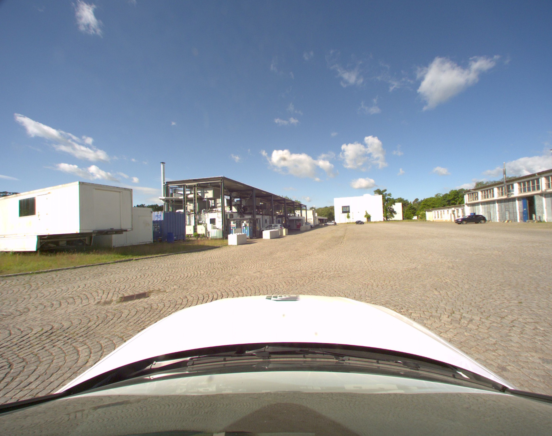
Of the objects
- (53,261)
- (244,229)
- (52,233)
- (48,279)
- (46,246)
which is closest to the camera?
(48,279)

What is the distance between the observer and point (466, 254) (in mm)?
7838

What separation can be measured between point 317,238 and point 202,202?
1481cm

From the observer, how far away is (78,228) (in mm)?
9893

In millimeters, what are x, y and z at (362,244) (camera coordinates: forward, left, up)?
(12937, -5168, -1738)

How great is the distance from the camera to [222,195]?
22939 millimetres

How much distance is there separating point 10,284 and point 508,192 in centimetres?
5729

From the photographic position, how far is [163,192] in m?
25.6

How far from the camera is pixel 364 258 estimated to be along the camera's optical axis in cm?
799

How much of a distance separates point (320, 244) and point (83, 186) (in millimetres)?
13844

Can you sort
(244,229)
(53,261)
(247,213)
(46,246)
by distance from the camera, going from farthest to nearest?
(247,213) > (244,229) > (46,246) > (53,261)

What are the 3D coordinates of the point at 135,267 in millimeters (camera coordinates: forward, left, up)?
(8360, 5839, -2017)

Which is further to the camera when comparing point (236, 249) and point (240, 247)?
point (240, 247)

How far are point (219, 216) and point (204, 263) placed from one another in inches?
599

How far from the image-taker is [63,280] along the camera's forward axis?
6822 millimetres

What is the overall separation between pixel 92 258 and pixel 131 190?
4135mm

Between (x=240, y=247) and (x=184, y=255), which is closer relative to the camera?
(x=184, y=255)

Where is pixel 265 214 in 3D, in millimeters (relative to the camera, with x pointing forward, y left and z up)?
(41561, 2869, 395)

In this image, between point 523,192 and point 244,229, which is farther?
point 523,192

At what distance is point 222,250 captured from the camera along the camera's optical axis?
42.9ft

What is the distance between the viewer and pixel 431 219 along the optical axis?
71.7 meters

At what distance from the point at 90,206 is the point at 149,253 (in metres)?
3.59

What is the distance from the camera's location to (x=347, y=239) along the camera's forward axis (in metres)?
18.0
